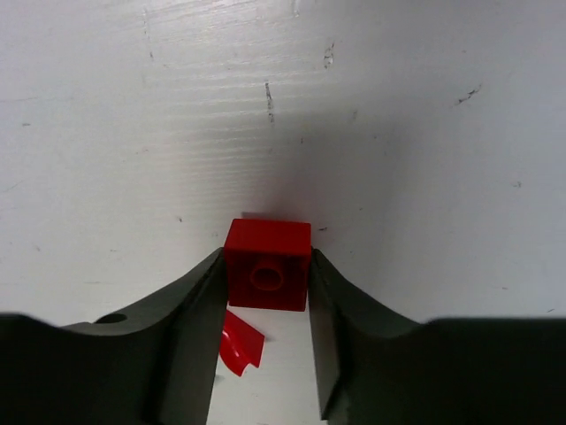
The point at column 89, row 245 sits 167 mm from the camera.
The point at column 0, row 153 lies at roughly 143 mm from the camera.
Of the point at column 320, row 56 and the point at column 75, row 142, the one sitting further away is the point at column 75, row 142.
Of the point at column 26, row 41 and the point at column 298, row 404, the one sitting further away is the point at column 298, row 404.
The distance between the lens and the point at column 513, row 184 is 126 mm.
